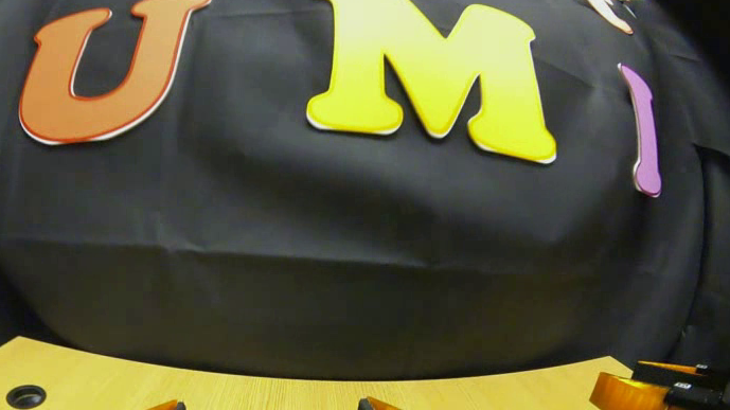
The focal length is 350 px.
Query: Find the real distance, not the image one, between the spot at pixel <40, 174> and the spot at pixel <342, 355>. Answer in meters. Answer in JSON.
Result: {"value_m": 0.474}
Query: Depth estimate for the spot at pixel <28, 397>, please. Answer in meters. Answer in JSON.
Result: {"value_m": 0.157}
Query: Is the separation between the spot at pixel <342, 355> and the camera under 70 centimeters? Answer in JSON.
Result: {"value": true}
